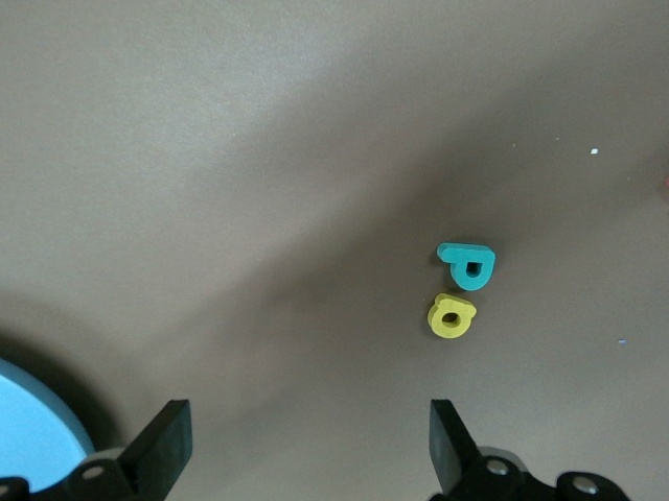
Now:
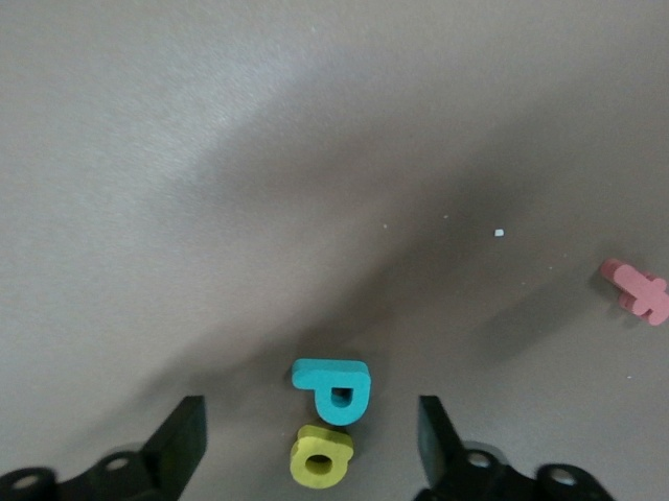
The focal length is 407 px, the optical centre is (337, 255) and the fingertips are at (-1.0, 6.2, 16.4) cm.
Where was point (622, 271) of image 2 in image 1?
out of view
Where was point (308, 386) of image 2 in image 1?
[451, 261]
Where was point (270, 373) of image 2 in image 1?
[420, 252]
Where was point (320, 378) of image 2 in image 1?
[459, 255]
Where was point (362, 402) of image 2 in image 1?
[487, 273]
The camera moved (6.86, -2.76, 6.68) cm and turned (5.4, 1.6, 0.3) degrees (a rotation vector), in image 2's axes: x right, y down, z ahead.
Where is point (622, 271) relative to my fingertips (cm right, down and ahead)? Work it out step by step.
In image 1: out of view, so can't triangulate
Estimated depth ≈ 15.9 cm
Right of the camera ≈ 11.3 cm
Down from the camera ≈ 0.7 cm
Offset = (right, down, depth) - fingertips = (11.3, 0.7, 15.9) - (-1.0, 6.2, 16.4) = (12.3, -5.5, -0.5) cm
Between the fingers? no
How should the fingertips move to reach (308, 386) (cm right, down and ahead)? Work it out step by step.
In image 1: (451, 261)
Lens distortion: small
Corrected for the turn = (451, 261) rotated by (-5.4, -1.6, -0.3) degrees = (440, 299)
Parallax in x = 440 - 308 = 132 px
Pixels from centre = 440 - 337 = 103 px
Depth = (focal length · move right - pixels from centre · move ahead) / parallax = (407 · 6.86 - 103 · 6.68) / 132 = (2792.02 - 688.04) / 132 = 2103.98 / 132 = 15.9 cm
Right of the camera = (x - centre x) · depth / focal length = (308 - 337) · 15.9 / 407 = -1.1 cm
Down from the camera = (y - centre y) · depth / focal length = (386 - 255) · 15.9 / 407 = 5.1 cm
Offset = (right, down, depth) - fingertips = (-1.1, 5.1, 15.9) - (-1.0, 6.2, 16.4) = (-0.1, -1.1, -0.5) cm
Between the fingers? maybe
